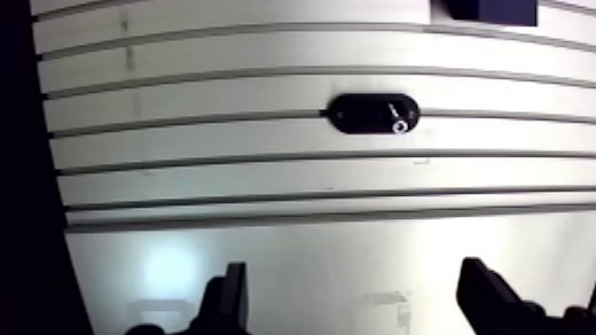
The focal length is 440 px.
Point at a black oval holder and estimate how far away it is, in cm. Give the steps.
Pixel: (367, 114)
Opposite edges: (321, 113), (420, 113)
Size in the image = 420 - 321 = 99 px
True size: about 11.4 cm
Distance from the camera = focal length * true size / size in the image = 440 * 11.4 / 99 = 50.7 cm
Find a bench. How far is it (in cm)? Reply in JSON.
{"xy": [251, 230], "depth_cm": 53.5}
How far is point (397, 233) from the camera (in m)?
0.545
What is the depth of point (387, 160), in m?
0.511
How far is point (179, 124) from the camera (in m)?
0.495
